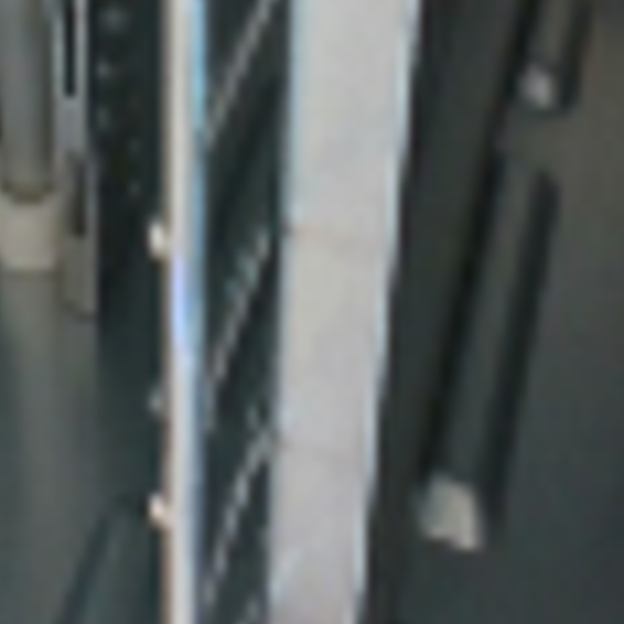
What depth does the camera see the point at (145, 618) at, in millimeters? 207
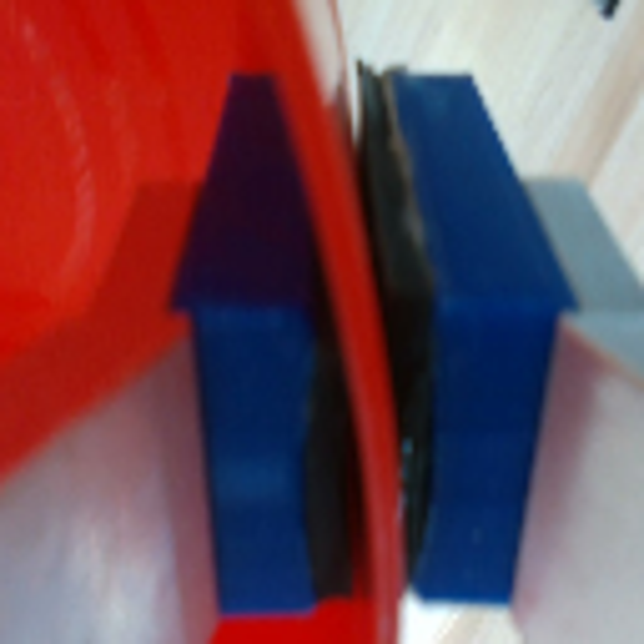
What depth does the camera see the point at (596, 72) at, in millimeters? 391
